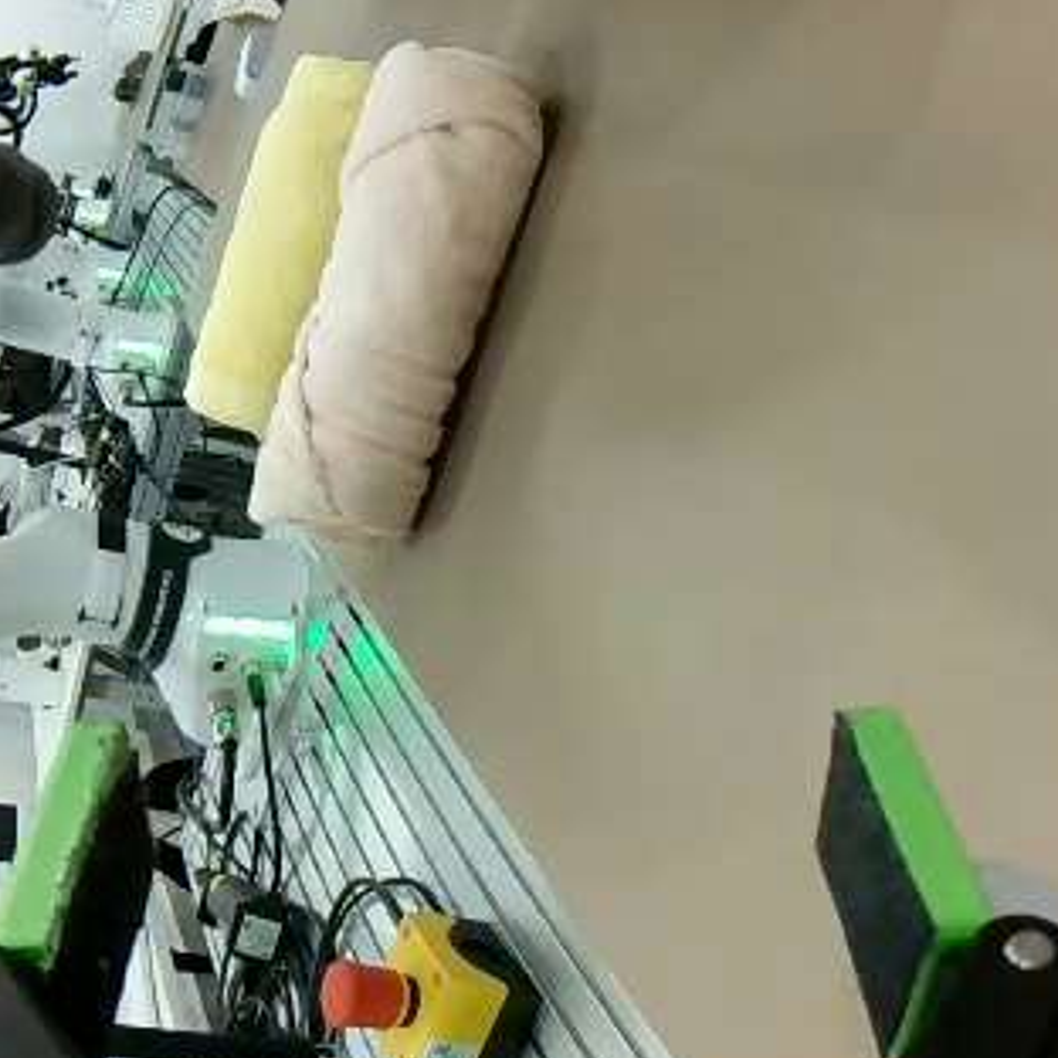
How long is the peach-pink towel in actual size? Give it in centimetres.
20.9
Estimate how far from the lens the peach-pink towel is. Give it in centimetres.
48.5
Before I do anything, I need to know how wide the peach-pink towel is. Give it in centimetres.
7.1
